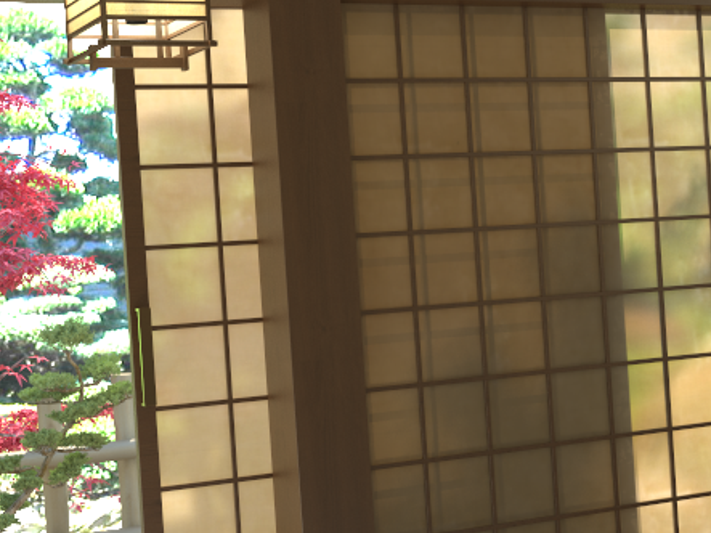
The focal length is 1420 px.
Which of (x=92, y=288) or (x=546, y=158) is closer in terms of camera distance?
(x=546, y=158)

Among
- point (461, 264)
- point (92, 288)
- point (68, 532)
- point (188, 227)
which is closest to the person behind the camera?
point (188, 227)

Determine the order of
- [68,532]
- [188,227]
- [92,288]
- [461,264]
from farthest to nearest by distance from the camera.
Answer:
[92,288] → [68,532] → [461,264] → [188,227]

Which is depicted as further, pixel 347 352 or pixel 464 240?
pixel 464 240

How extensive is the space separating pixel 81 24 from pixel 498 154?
2.39 metres

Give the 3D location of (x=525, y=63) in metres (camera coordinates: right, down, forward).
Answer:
(0.58, -0.69, 4.95)

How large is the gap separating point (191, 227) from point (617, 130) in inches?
63.9

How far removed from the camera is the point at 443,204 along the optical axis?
477cm

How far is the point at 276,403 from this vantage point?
14.7 ft

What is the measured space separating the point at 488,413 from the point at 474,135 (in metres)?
0.93

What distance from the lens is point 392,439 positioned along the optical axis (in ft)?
15.3

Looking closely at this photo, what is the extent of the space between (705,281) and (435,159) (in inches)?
47.5

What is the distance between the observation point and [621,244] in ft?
16.8

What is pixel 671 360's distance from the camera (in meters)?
5.21

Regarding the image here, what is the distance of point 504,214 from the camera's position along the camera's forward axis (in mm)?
4889

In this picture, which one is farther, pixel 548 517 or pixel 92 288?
pixel 92 288

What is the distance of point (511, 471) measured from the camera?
16.0ft

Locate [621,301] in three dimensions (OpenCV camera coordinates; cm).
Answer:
(93, 12, 512)

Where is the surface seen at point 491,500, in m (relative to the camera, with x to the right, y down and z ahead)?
(0.45, 0.78, 4.83)

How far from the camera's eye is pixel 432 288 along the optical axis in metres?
4.74

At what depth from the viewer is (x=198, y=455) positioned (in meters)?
4.43

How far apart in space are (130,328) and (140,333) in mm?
51

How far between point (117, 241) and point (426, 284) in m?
6.27
